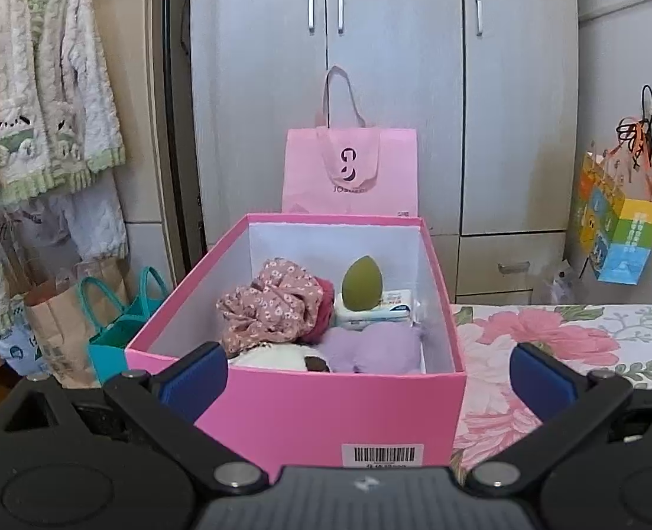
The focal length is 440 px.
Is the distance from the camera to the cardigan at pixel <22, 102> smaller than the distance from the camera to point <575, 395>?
Nope

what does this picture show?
a robot gripper facing an open pink box of assorted small items on a flowery table, with cabinets and bags around it.

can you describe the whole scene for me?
an open pink box with a white inside sits between the dark gripper fingers, holding a bunched-up spotted cloth, a green egg-shaped item and some soft purple and white things. it's on a table with a floral cover, with a pink bag behind it and pale cabinets in the background. clothes and bags hang on the left, and a colorful gift bag hangs on the right.

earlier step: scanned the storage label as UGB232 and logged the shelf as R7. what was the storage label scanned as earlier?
it was UGB232

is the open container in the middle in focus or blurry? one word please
focused

